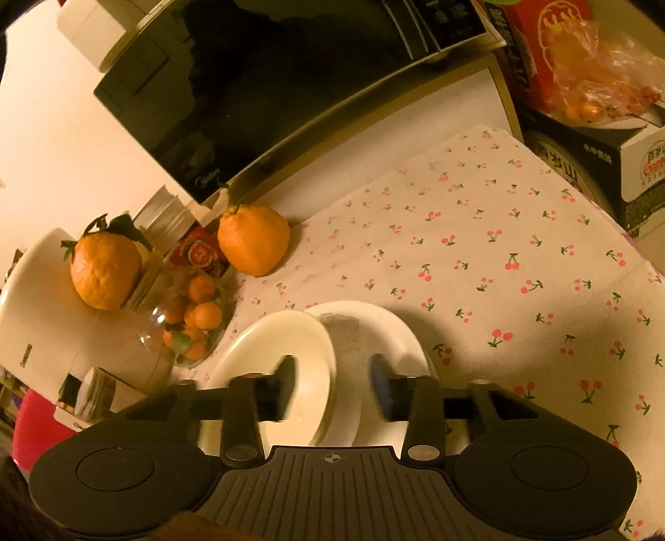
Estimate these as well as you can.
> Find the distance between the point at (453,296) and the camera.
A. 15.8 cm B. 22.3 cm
B
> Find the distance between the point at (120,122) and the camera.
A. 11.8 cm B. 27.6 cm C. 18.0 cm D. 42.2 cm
B
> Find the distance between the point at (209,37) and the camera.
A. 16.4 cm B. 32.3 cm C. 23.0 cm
C
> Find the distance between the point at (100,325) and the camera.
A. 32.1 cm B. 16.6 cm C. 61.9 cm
A
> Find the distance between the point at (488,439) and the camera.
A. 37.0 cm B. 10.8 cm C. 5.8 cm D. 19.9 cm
C
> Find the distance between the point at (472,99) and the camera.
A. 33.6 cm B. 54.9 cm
A
